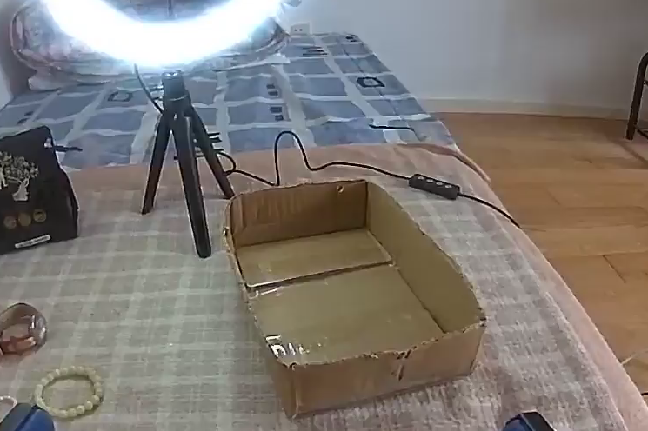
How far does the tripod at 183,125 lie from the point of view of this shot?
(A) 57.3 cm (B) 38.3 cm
(A)

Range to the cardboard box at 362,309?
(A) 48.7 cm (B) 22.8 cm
(A)

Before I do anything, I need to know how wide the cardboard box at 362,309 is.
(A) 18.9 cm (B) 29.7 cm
(A)

